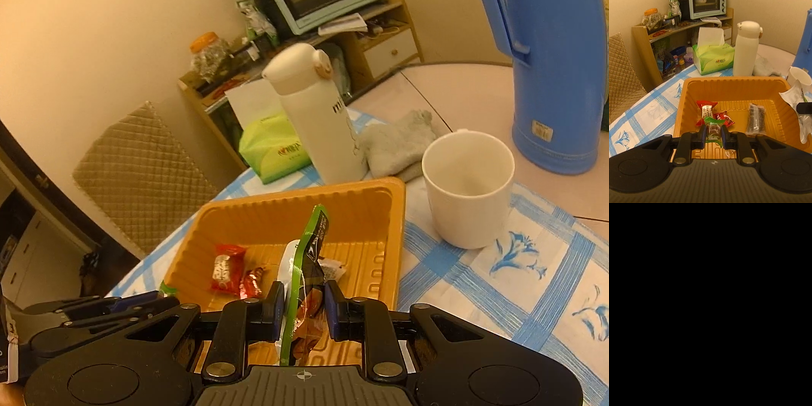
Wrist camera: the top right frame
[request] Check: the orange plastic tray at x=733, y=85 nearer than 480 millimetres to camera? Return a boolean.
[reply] true
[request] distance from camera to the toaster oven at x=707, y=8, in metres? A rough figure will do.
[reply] The camera is 0.80 metres from the toaster oven at x=707, y=8.
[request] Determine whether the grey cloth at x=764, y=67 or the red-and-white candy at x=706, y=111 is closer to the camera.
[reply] The red-and-white candy, by the look of it.
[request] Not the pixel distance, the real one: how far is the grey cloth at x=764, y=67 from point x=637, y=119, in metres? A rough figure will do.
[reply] It's about 0.45 metres.
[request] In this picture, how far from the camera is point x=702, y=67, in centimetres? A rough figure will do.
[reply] Point x=702, y=67 sits about 36 centimetres away.
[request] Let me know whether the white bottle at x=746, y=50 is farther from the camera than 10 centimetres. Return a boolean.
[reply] true
